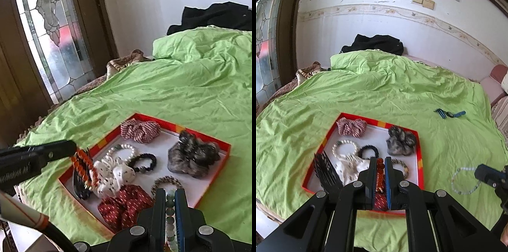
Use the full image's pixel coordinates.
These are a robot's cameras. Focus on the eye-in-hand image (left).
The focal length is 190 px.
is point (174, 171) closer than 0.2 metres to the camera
no
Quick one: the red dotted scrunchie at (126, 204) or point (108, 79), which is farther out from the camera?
point (108, 79)
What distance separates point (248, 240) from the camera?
roughly 0.190 metres
